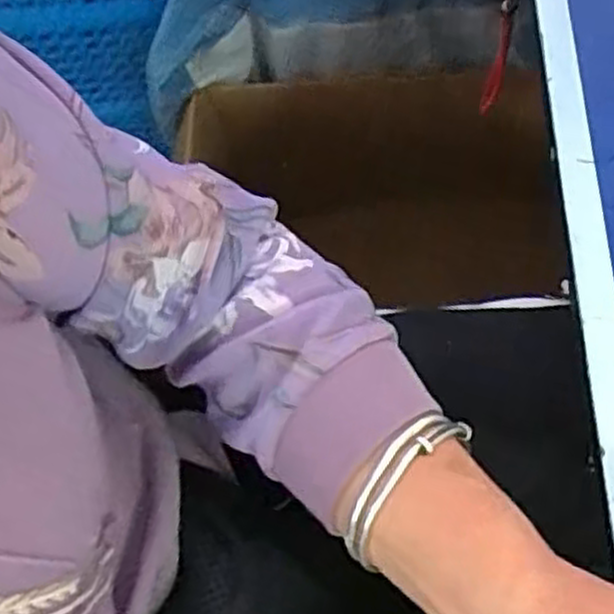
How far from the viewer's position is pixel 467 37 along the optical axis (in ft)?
2.16

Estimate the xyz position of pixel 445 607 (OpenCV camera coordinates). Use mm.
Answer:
(53, 108, 308)

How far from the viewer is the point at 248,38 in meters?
0.67

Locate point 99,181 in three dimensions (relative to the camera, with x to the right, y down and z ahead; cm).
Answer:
(-7.7, -5.0, 31.2)

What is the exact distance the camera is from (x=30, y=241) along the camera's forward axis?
29.3cm

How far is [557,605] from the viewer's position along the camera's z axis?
278 millimetres

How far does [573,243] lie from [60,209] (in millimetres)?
240

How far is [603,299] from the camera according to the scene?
1.235 ft

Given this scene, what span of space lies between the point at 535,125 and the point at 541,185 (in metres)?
0.09

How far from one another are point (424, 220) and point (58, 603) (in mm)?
745

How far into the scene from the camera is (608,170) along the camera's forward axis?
0.40 metres

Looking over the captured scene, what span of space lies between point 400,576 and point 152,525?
0.12 meters

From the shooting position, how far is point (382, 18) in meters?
0.64

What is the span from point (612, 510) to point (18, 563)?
23.5 cm

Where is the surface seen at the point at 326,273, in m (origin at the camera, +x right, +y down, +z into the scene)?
(0.011, -0.018, 0.386)

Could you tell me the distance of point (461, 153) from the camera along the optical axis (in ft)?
2.91

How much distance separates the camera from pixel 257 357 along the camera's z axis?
36.3 cm
